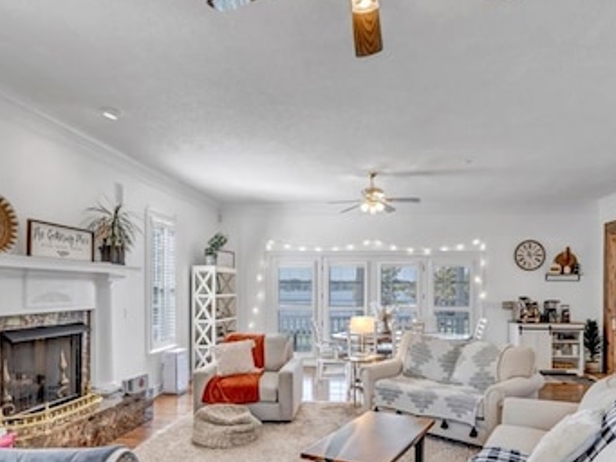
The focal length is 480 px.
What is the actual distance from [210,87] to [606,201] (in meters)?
6.25

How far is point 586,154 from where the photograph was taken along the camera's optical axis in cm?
470

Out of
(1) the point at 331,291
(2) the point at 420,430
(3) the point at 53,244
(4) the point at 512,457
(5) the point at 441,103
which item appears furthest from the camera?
(1) the point at 331,291

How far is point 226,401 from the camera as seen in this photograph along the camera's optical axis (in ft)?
15.0

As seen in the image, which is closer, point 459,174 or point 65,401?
point 65,401

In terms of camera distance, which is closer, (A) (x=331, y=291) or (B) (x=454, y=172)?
(B) (x=454, y=172)

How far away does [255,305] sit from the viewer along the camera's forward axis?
316 inches

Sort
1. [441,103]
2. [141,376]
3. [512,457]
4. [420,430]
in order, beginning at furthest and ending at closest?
[141,376] → [441,103] → [420,430] → [512,457]

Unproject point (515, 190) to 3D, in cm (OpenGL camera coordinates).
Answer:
(281, 52, -633)

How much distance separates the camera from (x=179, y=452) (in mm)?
3893

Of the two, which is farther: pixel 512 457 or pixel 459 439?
pixel 459 439

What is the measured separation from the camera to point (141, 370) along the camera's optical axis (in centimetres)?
544

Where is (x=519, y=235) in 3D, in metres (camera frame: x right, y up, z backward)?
(3.45, -0.09, -7.55)

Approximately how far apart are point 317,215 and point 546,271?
3.82m

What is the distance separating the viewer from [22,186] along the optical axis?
4028 mm

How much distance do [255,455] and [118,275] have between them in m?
2.18

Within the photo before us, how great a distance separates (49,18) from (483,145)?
11.3ft

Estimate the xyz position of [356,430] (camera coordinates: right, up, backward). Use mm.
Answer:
(339, -1360, -3103)

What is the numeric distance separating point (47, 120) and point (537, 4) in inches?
145

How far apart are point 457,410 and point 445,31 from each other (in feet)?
9.60

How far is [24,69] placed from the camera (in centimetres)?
336

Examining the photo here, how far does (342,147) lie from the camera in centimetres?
466

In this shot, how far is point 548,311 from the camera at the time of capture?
7.17m
